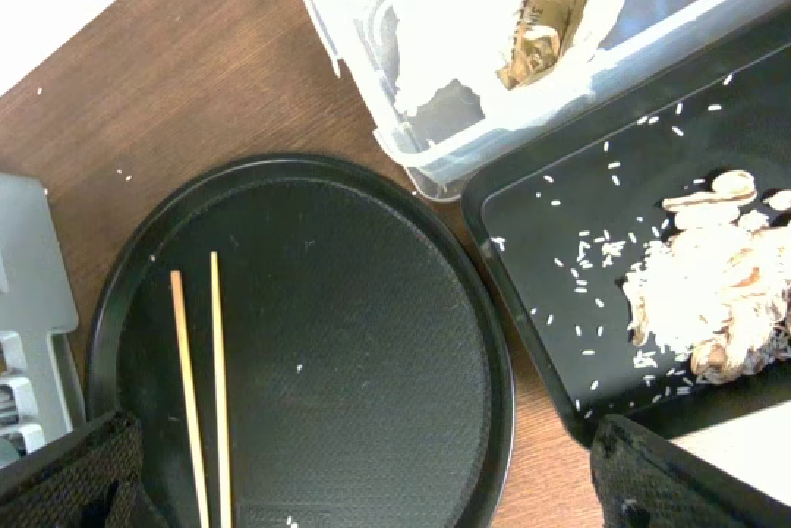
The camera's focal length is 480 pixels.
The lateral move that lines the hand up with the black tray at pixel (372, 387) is 0.5 cm to the right.
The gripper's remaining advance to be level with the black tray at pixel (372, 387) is 21.0 cm.
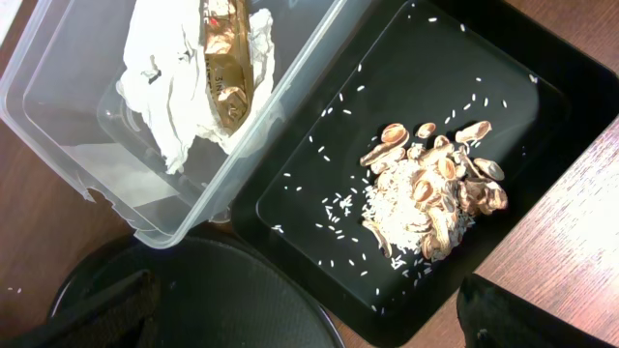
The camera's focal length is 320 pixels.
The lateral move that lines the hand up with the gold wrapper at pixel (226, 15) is 7.2 cm to the left.
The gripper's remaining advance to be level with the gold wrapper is 23.4 cm.
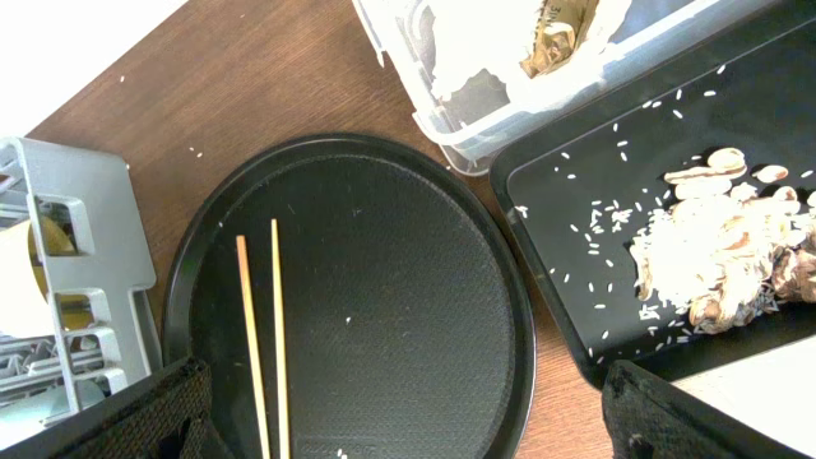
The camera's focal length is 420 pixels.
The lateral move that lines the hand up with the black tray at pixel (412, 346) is 0.5 cm to the right.
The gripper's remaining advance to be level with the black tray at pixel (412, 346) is 20.7 cm.
